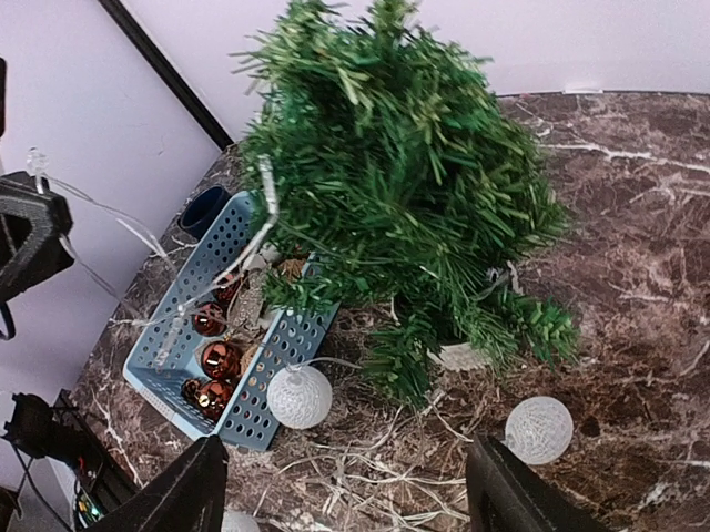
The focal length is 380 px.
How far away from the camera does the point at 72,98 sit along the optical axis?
0.606 meters

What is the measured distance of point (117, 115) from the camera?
2.299 feet

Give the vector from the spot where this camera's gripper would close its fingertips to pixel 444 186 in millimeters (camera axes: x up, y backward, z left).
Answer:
(83, -51, -39)

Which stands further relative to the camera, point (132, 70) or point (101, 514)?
point (132, 70)

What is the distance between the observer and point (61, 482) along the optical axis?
45.5 cm

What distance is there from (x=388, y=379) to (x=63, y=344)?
77.1 cm

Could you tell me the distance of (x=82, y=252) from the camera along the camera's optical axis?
2.194 ft

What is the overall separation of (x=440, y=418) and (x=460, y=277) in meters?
0.190

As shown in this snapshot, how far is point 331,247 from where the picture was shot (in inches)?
7.06

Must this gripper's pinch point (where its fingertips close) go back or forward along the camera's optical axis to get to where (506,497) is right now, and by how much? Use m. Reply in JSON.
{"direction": "back", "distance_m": 0.023}

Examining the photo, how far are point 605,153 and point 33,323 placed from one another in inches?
38.95

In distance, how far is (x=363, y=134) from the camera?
14.2cm

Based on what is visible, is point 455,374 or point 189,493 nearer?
point 189,493

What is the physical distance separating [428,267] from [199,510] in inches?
4.73

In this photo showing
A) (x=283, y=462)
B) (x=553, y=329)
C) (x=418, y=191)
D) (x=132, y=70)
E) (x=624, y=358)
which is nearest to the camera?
(x=418, y=191)

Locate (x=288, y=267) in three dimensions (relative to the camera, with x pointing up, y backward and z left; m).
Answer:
(-0.001, -0.413, 0.061)

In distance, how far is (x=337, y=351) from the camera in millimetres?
387

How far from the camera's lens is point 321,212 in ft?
0.569

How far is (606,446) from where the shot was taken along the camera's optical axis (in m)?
0.217

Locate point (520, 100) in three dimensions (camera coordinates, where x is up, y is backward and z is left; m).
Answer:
(0.250, -0.492, -0.264)

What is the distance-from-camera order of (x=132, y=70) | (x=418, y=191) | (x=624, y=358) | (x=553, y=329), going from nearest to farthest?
(x=418, y=191) < (x=553, y=329) < (x=624, y=358) < (x=132, y=70)

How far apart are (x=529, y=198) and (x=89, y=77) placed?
88.6 centimetres

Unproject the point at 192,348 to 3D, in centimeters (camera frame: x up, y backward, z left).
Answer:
(-11.1, -47.9, 20.7)

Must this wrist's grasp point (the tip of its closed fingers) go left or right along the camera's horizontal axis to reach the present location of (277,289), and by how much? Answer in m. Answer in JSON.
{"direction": "left", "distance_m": 0.041}

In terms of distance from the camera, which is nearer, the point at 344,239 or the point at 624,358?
the point at 344,239

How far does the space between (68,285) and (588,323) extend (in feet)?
2.833

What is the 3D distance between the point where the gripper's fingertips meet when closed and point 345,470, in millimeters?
247
